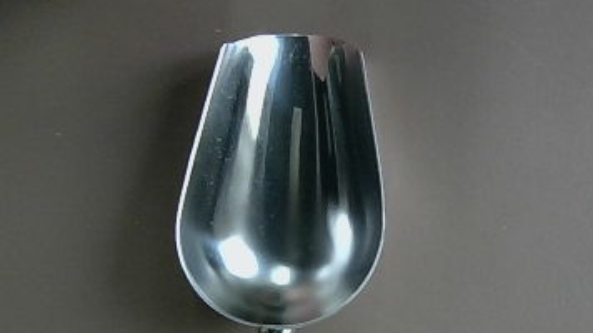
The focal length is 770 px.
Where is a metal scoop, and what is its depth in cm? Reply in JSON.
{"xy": [282, 197], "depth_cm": 38.0}
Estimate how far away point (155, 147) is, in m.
0.399
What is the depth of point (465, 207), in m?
0.392
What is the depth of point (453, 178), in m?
0.391
